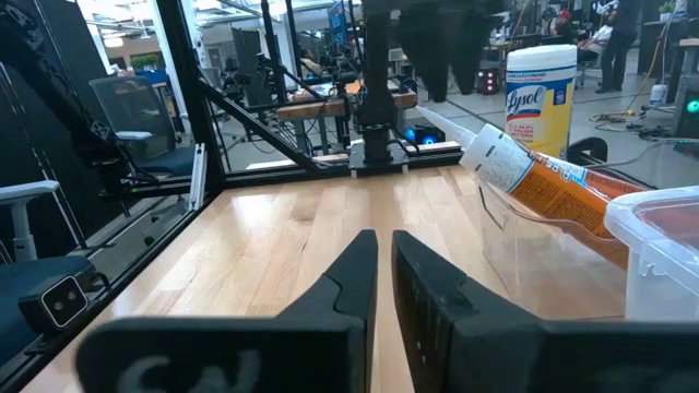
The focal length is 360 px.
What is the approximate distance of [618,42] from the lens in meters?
3.867

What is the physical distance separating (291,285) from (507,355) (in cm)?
39.3

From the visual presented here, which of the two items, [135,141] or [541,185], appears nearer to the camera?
[541,185]

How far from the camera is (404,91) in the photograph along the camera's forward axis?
201.7 cm

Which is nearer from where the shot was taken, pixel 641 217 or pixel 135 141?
pixel 641 217

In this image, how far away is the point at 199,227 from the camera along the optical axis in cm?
61.1

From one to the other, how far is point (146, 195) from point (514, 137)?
78.5 centimetres

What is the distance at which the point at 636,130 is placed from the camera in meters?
3.313

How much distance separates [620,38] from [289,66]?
12.228 feet

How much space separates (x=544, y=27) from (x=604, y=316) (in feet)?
16.950

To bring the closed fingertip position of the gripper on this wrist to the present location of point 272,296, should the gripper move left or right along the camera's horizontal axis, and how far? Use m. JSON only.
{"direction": "left", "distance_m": 0.099}

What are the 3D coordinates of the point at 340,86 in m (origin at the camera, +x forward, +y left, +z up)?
(2.093, 0.057, 0.650)

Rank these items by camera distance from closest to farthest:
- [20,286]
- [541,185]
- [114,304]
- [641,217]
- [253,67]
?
[641,217]
[541,185]
[114,304]
[20,286]
[253,67]

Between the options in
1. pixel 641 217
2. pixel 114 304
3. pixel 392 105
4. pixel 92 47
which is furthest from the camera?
pixel 92 47

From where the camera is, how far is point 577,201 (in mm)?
315

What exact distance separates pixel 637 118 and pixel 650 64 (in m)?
0.591

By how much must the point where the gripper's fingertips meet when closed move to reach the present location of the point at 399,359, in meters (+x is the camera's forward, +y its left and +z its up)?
(0.182, -0.030, -0.116)

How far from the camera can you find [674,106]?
3341 millimetres

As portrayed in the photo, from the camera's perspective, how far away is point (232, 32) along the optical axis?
255.9 centimetres

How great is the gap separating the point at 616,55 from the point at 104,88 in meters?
5.004

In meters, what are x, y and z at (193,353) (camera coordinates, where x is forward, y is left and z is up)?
(0.034, 0.015, -0.015)

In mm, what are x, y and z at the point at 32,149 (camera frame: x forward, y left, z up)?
(2358, 2135, 322)

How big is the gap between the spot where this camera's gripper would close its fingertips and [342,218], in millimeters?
459

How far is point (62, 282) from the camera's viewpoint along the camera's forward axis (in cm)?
38.5

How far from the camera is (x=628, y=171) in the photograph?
0.561 meters

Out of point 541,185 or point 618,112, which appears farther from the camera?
point 618,112

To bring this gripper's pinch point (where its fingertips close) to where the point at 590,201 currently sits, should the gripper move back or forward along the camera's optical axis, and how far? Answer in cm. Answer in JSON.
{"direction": "forward", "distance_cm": 20.2}
